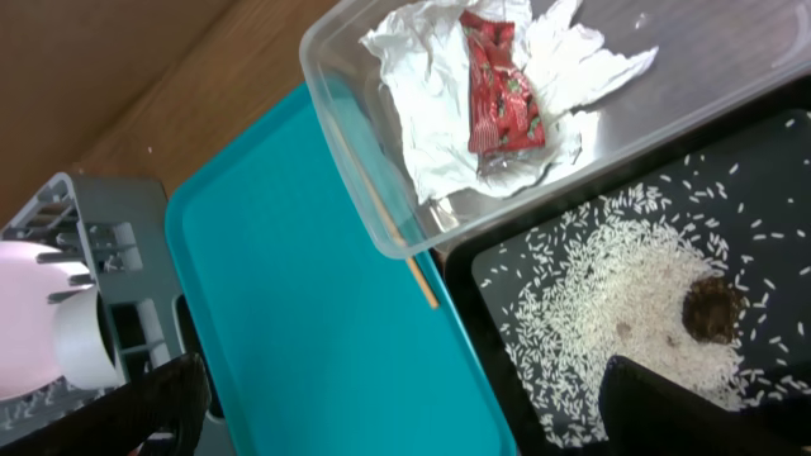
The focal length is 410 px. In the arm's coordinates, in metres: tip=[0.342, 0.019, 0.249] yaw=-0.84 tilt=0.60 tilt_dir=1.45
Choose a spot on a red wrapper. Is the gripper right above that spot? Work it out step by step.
Red wrapper: pixel (504, 113)
Spot straight below the gripper: (536, 274)
Gap right in the picture ≈ -0.015 m
Gap up in the picture ≈ 0.117 m
Picture right, in the arm's axes = (cos(yaw), sin(yaw)) = (cos(-0.84), sin(-0.84)) = (0.667, -0.745)
Picture up, in the arm's axes = (-sin(yaw), cos(yaw)) = (0.745, 0.667)
Move = gap right · picture right + gap up · picture up = -0.015 · (0.667, -0.745) + 0.117 · (0.745, 0.667) = (0.077, 0.089) m
Target = tip + move = (0.342, 0.019) + (0.077, 0.089) = (0.419, 0.108) m
Distance to move = √(0.077² + 0.089²) = 0.118 m
Lined up (within 0.02 m)? 0.118 ≥ 0.02, so no
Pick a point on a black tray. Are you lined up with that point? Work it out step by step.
Black tray: pixel (750, 126)
Spot straight below the gripper: (536, 274)
Gap right in the picture ≈ 0.135 m
Gap up in the picture ≈ 0.103 m
Picture right, in the arm's axes = (cos(yaw), sin(yaw)) = (cos(-0.84), sin(-0.84)) = (0.667, -0.745)
Picture up, in the arm's axes = (-sin(yaw), cos(yaw)) = (0.745, 0.667)
Move = gap right · picture right + gap up · picture up = 0.135 · (0.667, -0.745) + 0.103 · (0.745, 0.667) = (0.167, -0.032) m
Target = tip + move = (0.342, 0.019) + (0.167, -0.032) = (0.509, -0.013) m
Distance to move = √(0.167² + (-0.032)²) = 0.170 m
Lined up (within 0.02 m)? 0.170 ≥ 0.02, so no
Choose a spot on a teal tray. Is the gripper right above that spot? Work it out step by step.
Teal tray: pixel (347, 374)
Spot straight below the gripper: (536, 274)
Gap right in the picture ≈ -0.177 m
Gap up in the picture ≈ -0.106 m
Picture right, in the arm's axes = (cos(yaw), sin(yaw)) = (cos(-0.84), sin(-0.84)) = (0.667, -0.745)
Picture up, in the arm's axes = (-sin(yaw), cos(yaw)) = (0.745, 0.667)
Move = gap right · picture right + gap up · picture up = -0.177 · (0.667, -0.745) + (-0.106) · (0.745, 0.667) = (-0.197, 0.061) m
Target = tip + move = (0.342, 0.019) + (-0.197, 0.061) = (0.145, 0.080) m
Distance to move = √((-0.197)² + 0.061²) = 0.206 m
Lined up (within 0.02 m)? 0.206 ≥ 0.02, so no
